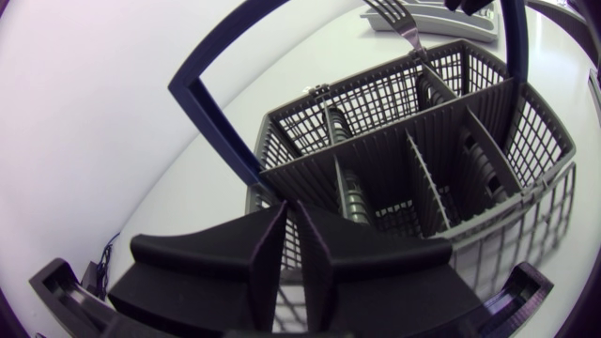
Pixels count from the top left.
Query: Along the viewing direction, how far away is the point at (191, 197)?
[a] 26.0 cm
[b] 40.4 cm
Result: [b]
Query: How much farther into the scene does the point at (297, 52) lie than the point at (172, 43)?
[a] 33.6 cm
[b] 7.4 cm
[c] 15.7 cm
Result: [c]
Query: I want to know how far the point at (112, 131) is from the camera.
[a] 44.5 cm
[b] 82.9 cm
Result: [a]
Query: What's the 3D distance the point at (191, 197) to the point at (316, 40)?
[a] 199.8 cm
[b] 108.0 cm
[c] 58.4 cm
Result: [c]
